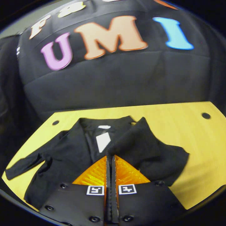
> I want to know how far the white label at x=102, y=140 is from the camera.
345mm from the camera.
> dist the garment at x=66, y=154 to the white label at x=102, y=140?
It comes to 141mm.
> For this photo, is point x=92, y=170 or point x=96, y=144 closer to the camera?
It looks like point x=92, y=170 is nearer.
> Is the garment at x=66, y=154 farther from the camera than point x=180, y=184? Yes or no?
yes
